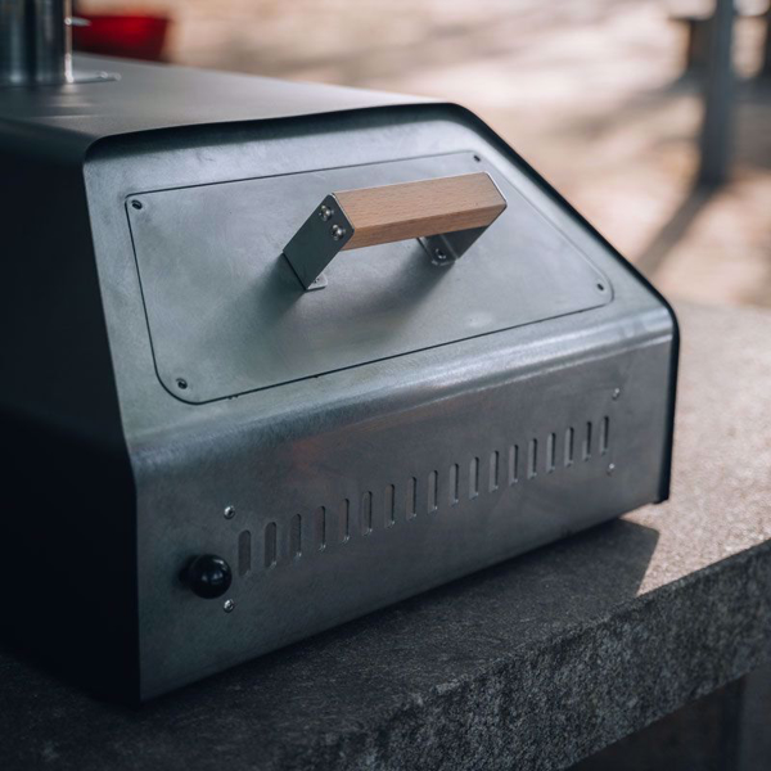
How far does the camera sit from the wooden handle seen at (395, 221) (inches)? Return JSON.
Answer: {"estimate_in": 47.3}
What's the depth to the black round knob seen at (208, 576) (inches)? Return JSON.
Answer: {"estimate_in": 44.3}
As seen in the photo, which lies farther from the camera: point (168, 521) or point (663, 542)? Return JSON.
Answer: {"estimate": "point (663, 542)"}
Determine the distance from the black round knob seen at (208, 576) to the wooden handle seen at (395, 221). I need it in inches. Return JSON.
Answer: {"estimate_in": 9.8}
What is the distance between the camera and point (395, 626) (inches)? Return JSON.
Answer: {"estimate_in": 49.8}
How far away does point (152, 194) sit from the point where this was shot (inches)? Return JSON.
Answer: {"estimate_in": 46.1}
